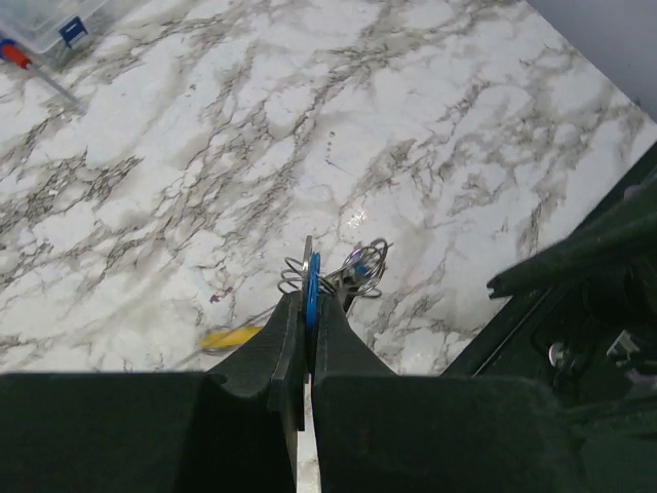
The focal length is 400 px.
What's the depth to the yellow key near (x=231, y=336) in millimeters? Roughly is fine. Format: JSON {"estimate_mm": 391}
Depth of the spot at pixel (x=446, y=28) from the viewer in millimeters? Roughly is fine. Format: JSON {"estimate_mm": 534}
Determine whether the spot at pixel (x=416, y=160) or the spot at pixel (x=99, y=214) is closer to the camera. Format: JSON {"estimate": "spot at pixel (x=99, y=214)"}
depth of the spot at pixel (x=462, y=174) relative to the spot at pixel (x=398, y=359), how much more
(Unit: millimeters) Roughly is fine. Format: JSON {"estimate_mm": 69}
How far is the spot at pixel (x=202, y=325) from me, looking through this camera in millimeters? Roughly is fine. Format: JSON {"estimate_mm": 390}
